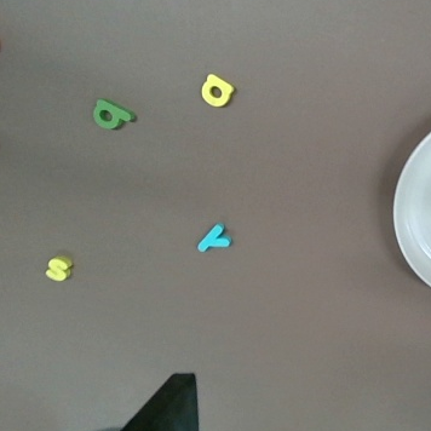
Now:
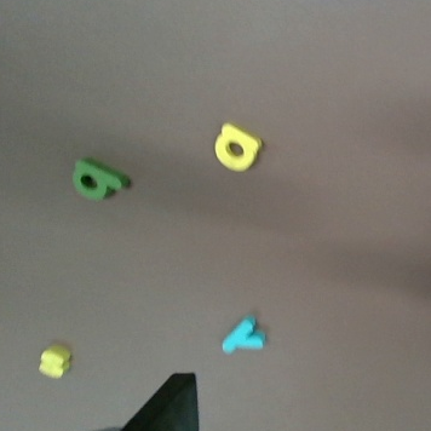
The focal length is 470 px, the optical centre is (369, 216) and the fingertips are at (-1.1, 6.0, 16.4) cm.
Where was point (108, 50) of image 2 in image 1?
[128, 21]
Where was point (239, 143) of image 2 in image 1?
[219, 87]
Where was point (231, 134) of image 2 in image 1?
[214, 81]
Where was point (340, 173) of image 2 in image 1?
[288, 110]
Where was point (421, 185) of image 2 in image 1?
[341, 119]
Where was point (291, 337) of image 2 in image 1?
[250, 235]
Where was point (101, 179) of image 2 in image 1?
[115, 113]
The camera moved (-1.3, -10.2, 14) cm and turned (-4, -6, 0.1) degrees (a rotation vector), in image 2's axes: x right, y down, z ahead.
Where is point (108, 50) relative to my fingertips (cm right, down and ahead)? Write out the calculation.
Same point in image 1: (128, 21)
Lens distortion: small
With the camera's turn undone = (128, 21) rotated by (4, 6, -0.1) degrees = (181, -8)
Shift in x = 181 - 108 = 73 px
Pixels from centre = 181 - 369 = -188 px
Depth = (focal length · move right - pixels from centre · move ahead) / shift = (470 · (-1.3) - (-188) · 14) / 73 = (-611 - (-2632)) / 73 = 2021 / 73 = 27.7 cm
Right of the camera ≈ -15.6 cm
Down from the camera ≈ -9.9 cm
Offset = (right, down, depth) - fingertips = (-15.6, -9.9, 27.7) - (-1.1, 6.0, 16.4) = (-14.5, -15.9, 11.3) cm
Would closing now pinch that exact spot? no
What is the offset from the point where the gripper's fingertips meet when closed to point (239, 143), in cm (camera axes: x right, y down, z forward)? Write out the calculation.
Same point in image 1: (219, 87)
Lens distortion: small
With the camera's turn undone = (219, 87) rotated by (4, 6, -0.1) degrees = (269, 55)
Shift in y = 55 - 143 = -88 px
Pixels from centre = 55 - 216 = -161 px
Depth = (focal length · move down - pixels from centre · move ahead) / shift = (470 · (-10.2) - (-161) · 14) / (-88) = (-4794 - (-2254)) / (-88) = -2540 / (-88) = 28.9 cm
Right of the camera = (x - centre x) · depth / focal length = (239 - 369) · 28.9 / 470 = -8.0 cm
Down from the camera = (y - centre y) · depth / focal length = (143 - 216) · 28.9 / 470 = -4.5 cm
Offset = (right, down, depth) - fingertips = (-8.0, -4.5, 28.9) - (-1.1, 6.0, 16.4) = (-6.9, -10.5, 12.5) cm
Would closing now pinch that exact spot? no
